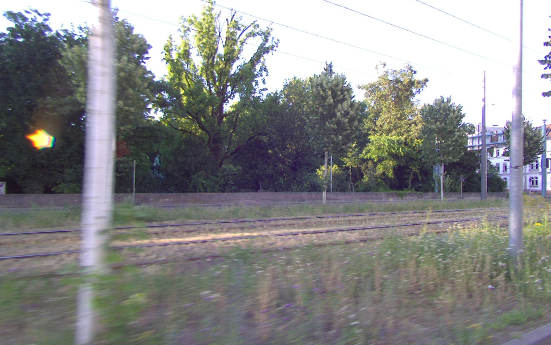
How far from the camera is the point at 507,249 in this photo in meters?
4.46

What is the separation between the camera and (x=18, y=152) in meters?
20.0

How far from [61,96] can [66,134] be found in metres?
3.45

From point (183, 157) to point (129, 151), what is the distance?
6.84 metres

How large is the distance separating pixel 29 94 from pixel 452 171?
44.3 metres

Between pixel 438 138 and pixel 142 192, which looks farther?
pixel 142 192

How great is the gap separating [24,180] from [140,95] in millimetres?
14307

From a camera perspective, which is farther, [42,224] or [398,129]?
[398,129]

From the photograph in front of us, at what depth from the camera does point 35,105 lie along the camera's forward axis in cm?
1985

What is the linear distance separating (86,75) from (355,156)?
122ft

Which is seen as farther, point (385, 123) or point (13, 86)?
point (385, 123)

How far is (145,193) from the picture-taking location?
22.7m

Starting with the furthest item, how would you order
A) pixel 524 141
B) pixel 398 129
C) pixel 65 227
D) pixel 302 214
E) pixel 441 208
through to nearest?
pixel 398 129
pixel 524 141
pixel 441 208
pixel 302 214
pixel 65 227

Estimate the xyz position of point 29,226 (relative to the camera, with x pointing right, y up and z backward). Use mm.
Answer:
(-6635, -1392, -8732)

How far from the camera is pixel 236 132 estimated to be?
27.7 m

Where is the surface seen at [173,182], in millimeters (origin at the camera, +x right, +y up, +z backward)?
(-8017, -753, -25119)

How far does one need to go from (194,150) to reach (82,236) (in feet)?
60.6

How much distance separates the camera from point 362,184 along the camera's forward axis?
35195 millimetres

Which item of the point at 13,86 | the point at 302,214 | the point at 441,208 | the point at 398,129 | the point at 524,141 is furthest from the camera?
the point at 398,129

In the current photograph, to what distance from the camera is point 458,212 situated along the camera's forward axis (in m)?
13.2

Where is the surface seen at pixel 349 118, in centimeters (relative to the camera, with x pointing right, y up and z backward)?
(390, 272, -1621)

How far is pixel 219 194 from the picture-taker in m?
25.1

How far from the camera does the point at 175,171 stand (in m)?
24.5
